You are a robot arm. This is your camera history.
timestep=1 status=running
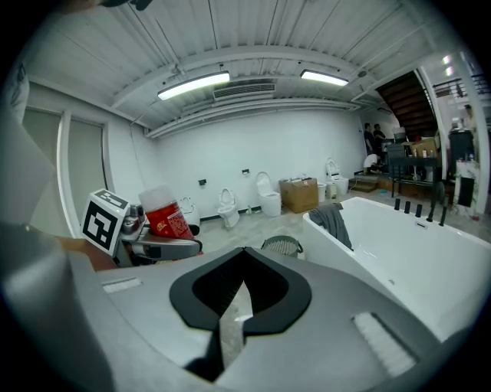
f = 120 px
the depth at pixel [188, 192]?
2.83 meters
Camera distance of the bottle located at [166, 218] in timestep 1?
0.15 meters
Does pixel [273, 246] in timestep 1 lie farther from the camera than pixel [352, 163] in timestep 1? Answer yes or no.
no
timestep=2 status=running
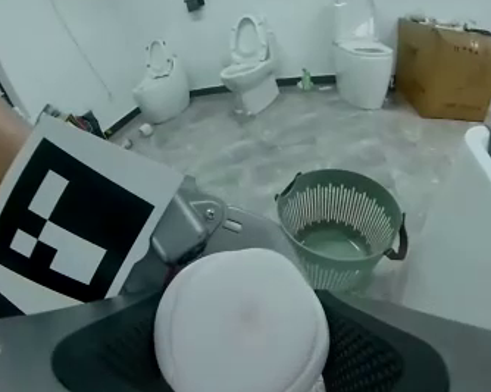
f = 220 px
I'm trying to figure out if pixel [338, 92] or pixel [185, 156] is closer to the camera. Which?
pixel [185, 156]
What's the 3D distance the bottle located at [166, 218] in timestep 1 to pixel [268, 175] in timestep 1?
2.71 meters
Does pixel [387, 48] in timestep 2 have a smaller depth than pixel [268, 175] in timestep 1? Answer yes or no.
yes
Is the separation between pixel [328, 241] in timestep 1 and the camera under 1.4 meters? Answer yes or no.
yes
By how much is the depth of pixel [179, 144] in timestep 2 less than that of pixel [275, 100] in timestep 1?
0.45 meters
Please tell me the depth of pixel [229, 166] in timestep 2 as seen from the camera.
1.33 meters
